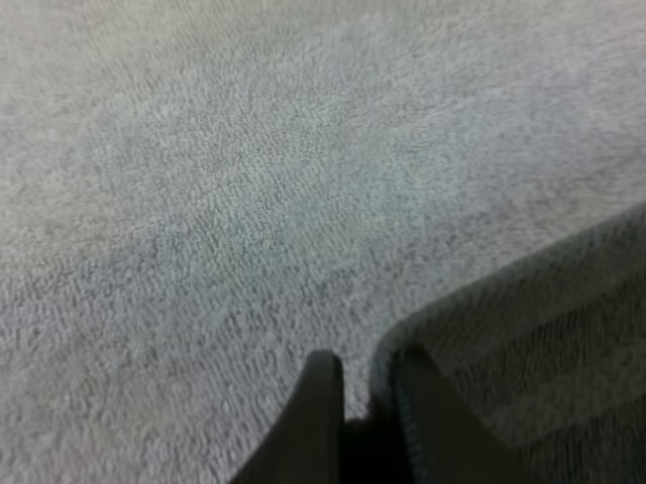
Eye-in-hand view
lens-to-point x=264, y=101 distance (inches):
9
point x=350, y=65 depth (inches):
9
depth reading for point x=149, y=262 (inches):
8
deeper of point x=522, y=179 and point x=221, y=434:
point x=522, y=179
estimated depth of point x=97, y=313 (inches):
8
depth reading for point x=178, y=134 (inches):
9
distance between point x=522, y=179 and point x=178, y=134 (inches):
5
true distance point x=264, y=101 to point x=97, y=313 (inches):
4
